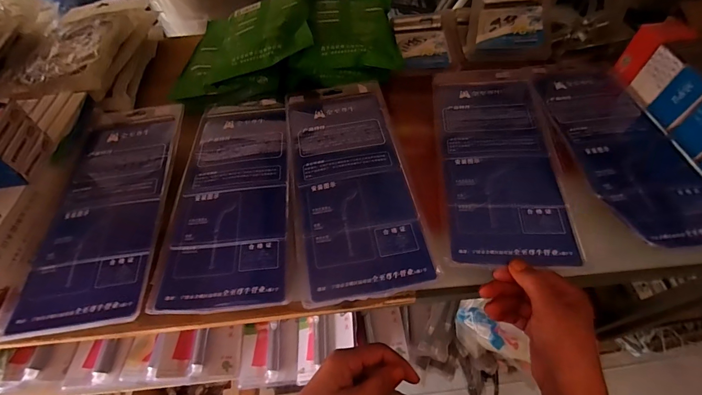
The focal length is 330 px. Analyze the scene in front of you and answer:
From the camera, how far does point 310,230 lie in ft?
1.187

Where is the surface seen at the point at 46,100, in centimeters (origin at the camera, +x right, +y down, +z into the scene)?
(-45.0, -14.3, 48.6)

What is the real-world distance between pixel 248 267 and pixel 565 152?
40.9cm

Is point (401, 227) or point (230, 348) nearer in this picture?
point (401, 227)

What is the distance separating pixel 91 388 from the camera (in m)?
0.758

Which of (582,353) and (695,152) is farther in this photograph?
(695,152)

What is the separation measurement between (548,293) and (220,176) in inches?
15.05

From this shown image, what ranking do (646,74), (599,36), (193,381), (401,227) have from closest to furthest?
(401,227), (646,74), (599,36), (193,381)

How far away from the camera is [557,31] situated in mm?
554

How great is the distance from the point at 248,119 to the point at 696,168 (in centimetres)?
58.6

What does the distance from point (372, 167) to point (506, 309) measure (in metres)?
0.214

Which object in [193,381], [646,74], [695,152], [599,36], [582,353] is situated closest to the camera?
[582,353]

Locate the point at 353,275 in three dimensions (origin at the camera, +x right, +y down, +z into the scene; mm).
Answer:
(3, 80, 335)

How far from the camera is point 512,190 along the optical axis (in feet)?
1.263

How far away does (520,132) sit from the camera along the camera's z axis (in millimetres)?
439

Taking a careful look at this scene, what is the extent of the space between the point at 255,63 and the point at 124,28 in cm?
30.1

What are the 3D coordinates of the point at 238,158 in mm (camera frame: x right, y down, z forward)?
(-151, -52, 440)

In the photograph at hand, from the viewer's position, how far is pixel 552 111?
46.8 cm

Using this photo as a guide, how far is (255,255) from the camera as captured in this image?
35.7 centimetres

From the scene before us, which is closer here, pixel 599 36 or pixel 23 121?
pixel 23 121

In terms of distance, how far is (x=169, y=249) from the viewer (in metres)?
0.360

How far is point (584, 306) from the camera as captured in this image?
0.286 meters

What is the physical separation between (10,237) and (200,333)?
1.540ft
